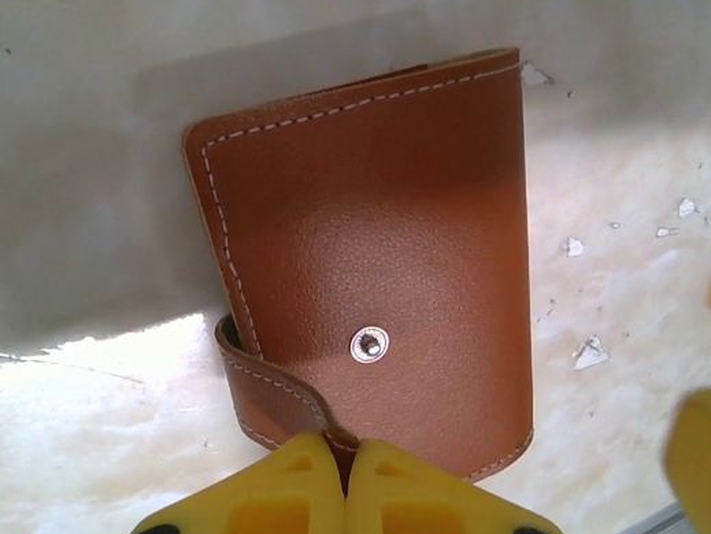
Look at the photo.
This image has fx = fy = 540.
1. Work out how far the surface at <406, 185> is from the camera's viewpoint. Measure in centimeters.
Approximately 10.9 centimeters.
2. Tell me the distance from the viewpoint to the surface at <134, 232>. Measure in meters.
It's 0.110 meters away.
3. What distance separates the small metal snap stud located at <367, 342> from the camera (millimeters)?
The depth is 118 millimeters.
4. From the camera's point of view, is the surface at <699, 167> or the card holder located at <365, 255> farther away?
The surface at <699, 167> is farther.
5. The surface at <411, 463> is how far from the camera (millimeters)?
It's roughly 80 millimeters from the lens.
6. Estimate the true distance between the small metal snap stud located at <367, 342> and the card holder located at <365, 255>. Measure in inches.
About 0.8 inches, straight-line.
